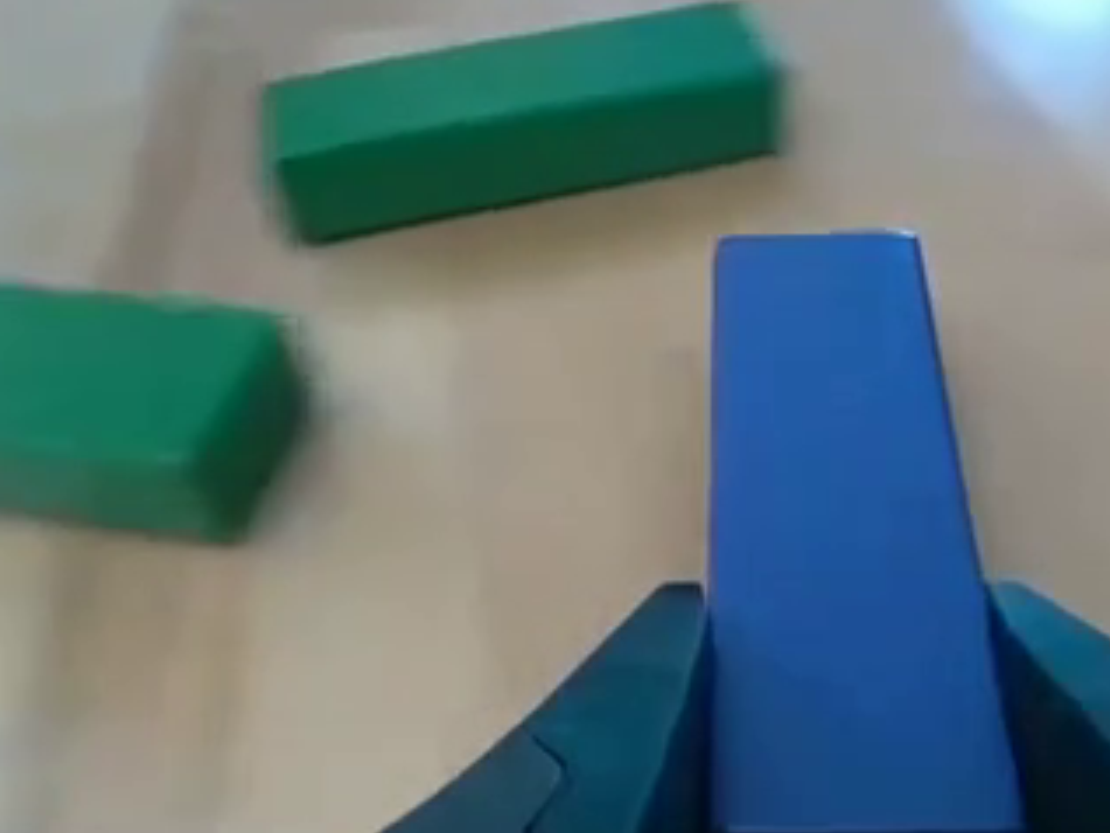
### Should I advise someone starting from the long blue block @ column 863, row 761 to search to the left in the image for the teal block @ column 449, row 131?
Yes

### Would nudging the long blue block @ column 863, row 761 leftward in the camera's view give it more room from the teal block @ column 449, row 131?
No

